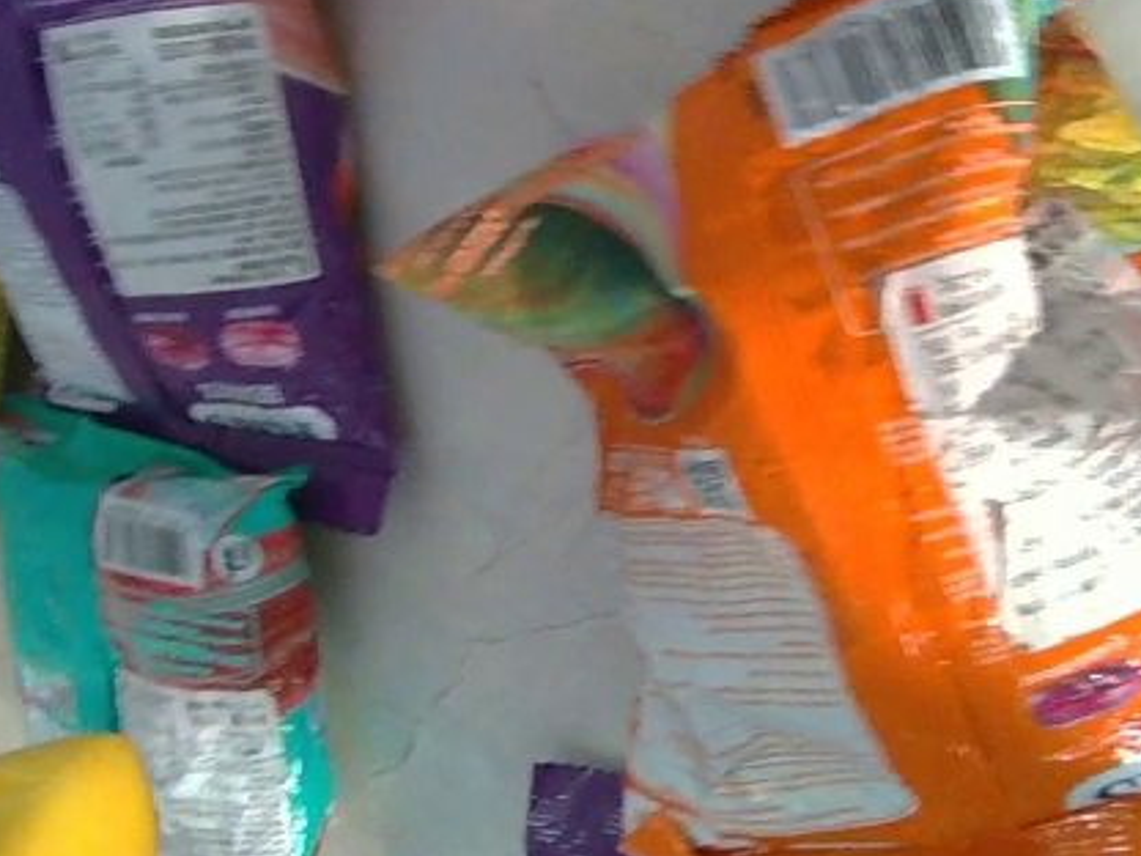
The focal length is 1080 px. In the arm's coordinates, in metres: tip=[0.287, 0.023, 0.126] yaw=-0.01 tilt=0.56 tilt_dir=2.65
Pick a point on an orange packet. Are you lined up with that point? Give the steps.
Orange packet: at (955, 434)
Going straight down, the gripper lands at: (907, 552)
Gap right in the picture ≈ 0.005 m
Gap up in the picture ≈ 0.017 m
Picture right, in the arm's axes = (cos(yaw), sin(yaw)) = (cos(-0.01), sin(-0.01)) = (1.000, -0.010)
Picture up, in the arm's axes = (-sin(yaw), cos(yaw)) = (0.010, 1.000)
Move = gap right × picture right + gap up × picture up = 0.005 × (1.000, -0.010) + 0.017 × (0.010, 1.000) = (0.005, 0.017) m
New position = tip + move = (0.287, 0.023) + (0.005, 0.017) = (0.292, 0.040) m
Length of the move = √(0.005² + 0.017²) = 0.018 m
Lined up (within 0.02 m)? 0.018 < 0.02, so yes
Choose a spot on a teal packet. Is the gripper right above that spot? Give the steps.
Teal packet: at (187, 684)
Going straight down, the gripper lands at: (907, 552)
Gap right in the picture ≈ -0.183 m
Gap up in the picture ≈ -0.072 m
Picture right, in the arm's axes = (cos(yaw), sin(yaw)) = (cos(-0.01), sin(-0.01)) = (1.000, -0.010)
Picture up, in the arm's axes = (-sin(yaw), cos(yaw)) = (0.010, 1.000)
Move = gap right × picture right + gap up × picture up = -0.183 × (1.000, -0.010) + (-0.072) × (0.010, 1.000) = (-0.184, -0.070) m
New position = tip + move = (0.287, 0.023) + (-0.184, -0.070) = (0.103, -0.047) m
Length of the move = √((-0.184)² + (-0.070)²) = 0.197 m
Lined up (within 0.02 m)? 0.197 ≥ 0.02, so no
